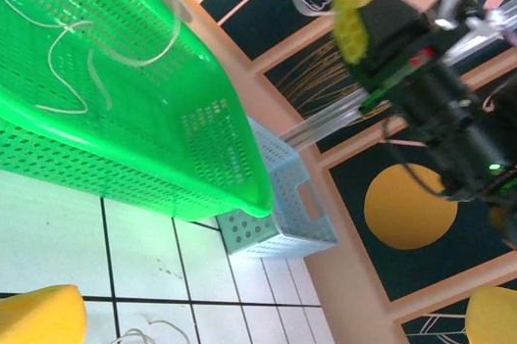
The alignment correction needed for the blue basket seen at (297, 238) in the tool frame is 35 mm to the right and 251 mm down.
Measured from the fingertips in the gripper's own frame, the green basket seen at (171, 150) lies 131 mm to the left, 135 mm down and 390 mm forward.
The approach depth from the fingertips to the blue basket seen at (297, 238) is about 358 mm.
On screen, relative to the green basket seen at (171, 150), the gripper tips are lower.
